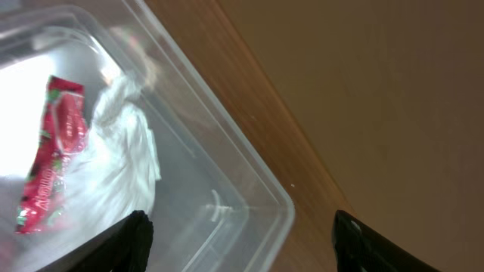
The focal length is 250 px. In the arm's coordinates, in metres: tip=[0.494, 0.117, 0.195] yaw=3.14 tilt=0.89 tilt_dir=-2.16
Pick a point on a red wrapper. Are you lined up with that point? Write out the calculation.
Red wrapper: at (63, 132)
Spot straight below the gripper: (131, 206)
Gap right in the image ≈ -0.069 m
Gap up in the image ≈ 0.064 m
Image right, in the arm's axes = (cos(yaw), sin(yaw)) = (cos(3.14), sin(3.14)) = (-1.000, 0.002)
Image up, in the arm's axes = (-sin(yaw), cos(yaw)) = (-0.002, -1.000)
Move = gap right × image right + gap up × image up = -0.069 × (-1.000, 0.002) + 0.064 × (-0.002, -1.000) = (0.069, -0.064) m
Goal = tip + move = (0.494, 0.117) + (0.069, -0.064) = (0.563, 0.053) m
Distance to move = √(0.069² + (-0.064)²) = 0.094 m
Lined up (within 0.02 m)? 0.094 ≥ 0.02, so no
